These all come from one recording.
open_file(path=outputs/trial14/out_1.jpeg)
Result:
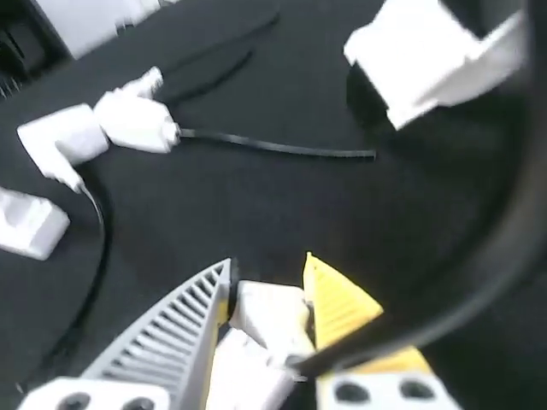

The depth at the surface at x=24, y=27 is 117.3 cm.
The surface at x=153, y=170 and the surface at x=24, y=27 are 123.1 cm apart.
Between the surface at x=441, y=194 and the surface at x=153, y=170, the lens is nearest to the surface at x=441, y=194.
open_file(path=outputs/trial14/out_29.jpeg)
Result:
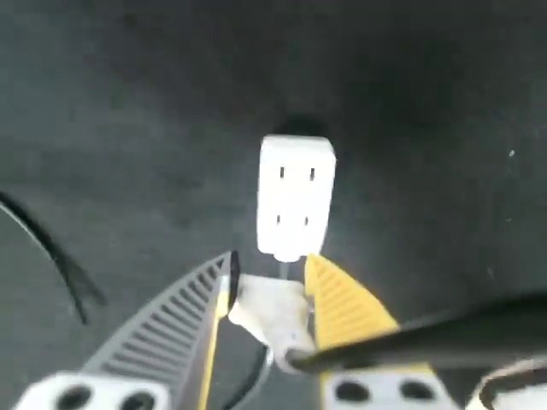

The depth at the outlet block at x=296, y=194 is 15.7 cm.
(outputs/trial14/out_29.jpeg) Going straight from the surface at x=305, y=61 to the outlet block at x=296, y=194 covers 5.3 cm.
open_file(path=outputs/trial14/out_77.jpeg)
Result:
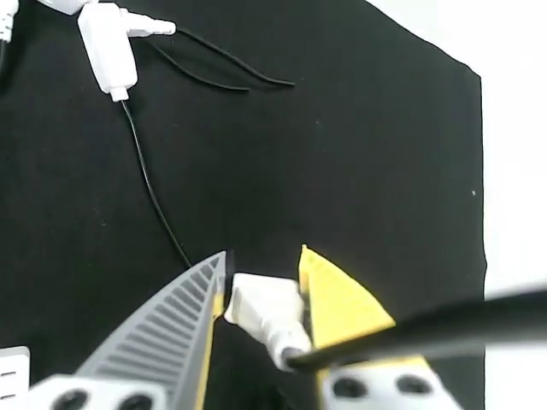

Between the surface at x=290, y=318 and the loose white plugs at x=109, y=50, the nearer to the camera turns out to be the surface at x=290, y=318.
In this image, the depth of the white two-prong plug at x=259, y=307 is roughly 10.6 cm.
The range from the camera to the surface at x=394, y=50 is 47.0 cm.
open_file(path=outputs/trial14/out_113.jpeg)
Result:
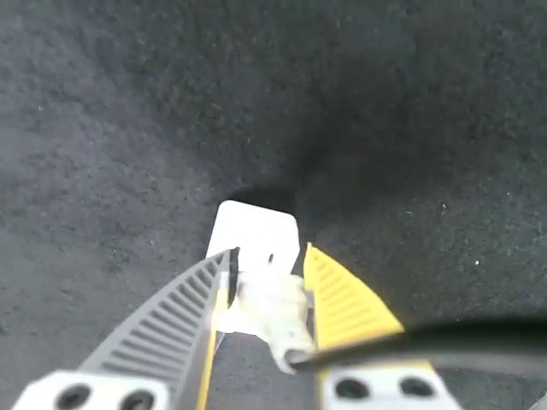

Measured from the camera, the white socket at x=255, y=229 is 13.3 cm away.
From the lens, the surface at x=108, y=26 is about 11.6 cm away.
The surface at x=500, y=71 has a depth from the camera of 12.2 cm.
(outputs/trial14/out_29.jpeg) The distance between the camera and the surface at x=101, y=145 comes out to 17.0 cm.
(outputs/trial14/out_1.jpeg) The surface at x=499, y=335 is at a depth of 16.1 cm.
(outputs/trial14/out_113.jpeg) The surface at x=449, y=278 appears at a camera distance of 16.1 cm.
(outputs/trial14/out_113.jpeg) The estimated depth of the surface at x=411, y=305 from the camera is 16.8 cm.
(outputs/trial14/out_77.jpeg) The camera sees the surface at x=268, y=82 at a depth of 35.1 cm.
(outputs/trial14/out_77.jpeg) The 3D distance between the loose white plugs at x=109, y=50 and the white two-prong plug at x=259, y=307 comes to 20.7 cm.
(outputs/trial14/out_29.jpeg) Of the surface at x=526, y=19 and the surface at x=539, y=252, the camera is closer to the surface at x=526, y=19.
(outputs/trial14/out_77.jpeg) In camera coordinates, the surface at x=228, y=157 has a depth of 31.9 cm.
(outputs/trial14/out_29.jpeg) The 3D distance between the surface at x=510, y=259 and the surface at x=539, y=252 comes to 1.4 cm.
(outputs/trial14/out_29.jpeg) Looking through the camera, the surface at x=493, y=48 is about 15.1 cm away.
